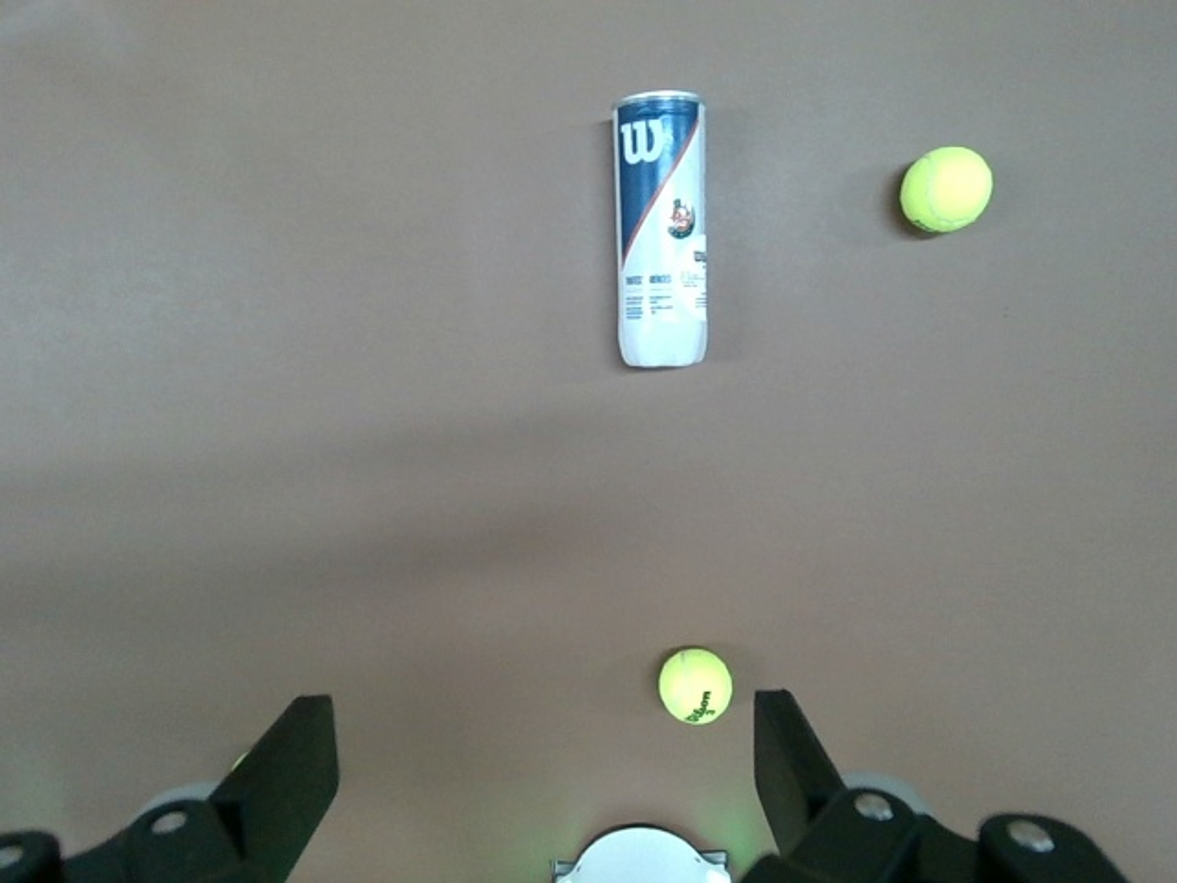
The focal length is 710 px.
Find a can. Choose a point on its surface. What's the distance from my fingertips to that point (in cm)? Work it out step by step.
Where the fingertips would meet: pixel (546, 703), depth ≈ 16.4 cm
Can: pixel (659, 133), depth ≈ 54.1 cm
Ahead = object depth − fingertip depth = 54.1 − 16.4 = 37.7 cm
Right of the fingertips ≈ 6.1 cm
Down from the fingertips ≈ -29.7 cm
Distance = √(ahead² + right² + down²) = √(37.7² + 6.1² + (-29.7)²) = 48.4 cm
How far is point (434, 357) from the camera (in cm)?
65.4
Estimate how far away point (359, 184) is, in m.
0.625
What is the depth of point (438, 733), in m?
0.733
